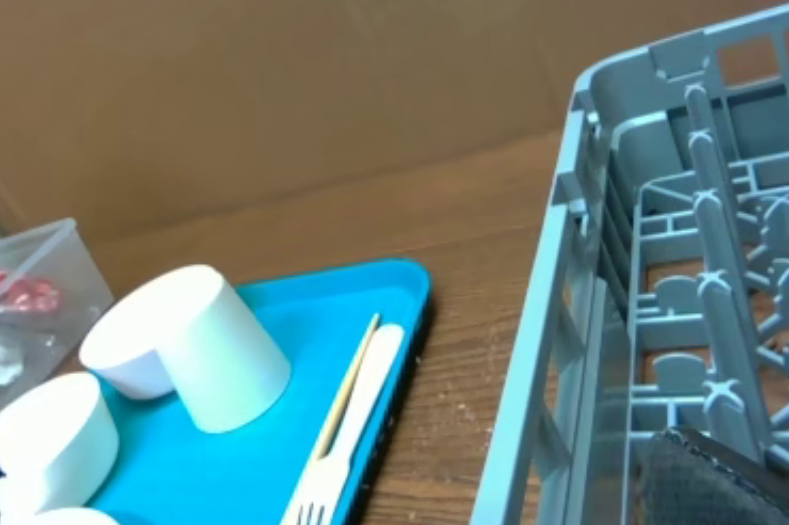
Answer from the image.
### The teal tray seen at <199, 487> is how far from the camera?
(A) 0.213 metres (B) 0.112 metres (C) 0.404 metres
C

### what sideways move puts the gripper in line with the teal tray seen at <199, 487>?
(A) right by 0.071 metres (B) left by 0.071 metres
B

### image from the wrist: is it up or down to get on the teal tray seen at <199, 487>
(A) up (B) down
B

